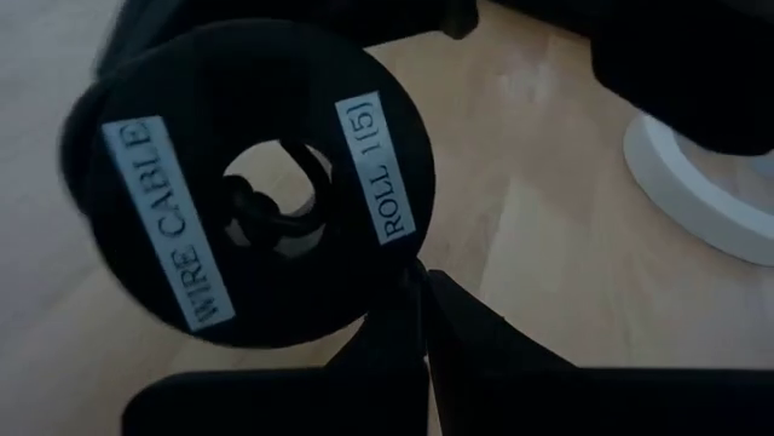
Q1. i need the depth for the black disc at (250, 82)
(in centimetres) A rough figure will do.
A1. 8

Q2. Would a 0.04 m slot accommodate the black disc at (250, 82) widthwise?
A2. Nope

